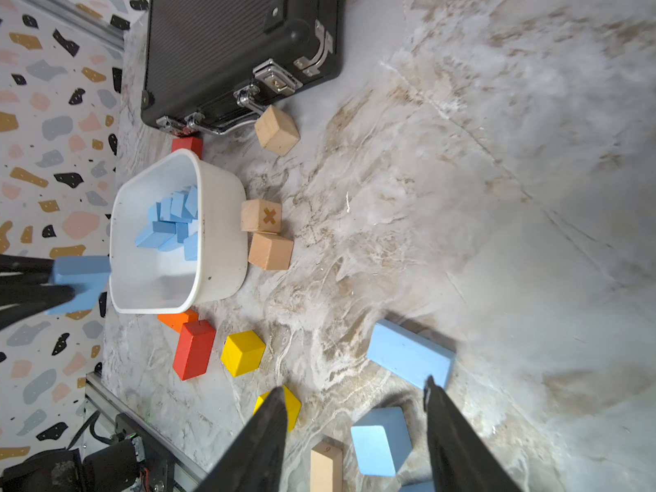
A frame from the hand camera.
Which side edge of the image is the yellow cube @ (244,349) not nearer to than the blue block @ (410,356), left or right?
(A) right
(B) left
(A)
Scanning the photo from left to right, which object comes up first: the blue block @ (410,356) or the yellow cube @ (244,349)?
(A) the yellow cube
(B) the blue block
(A)
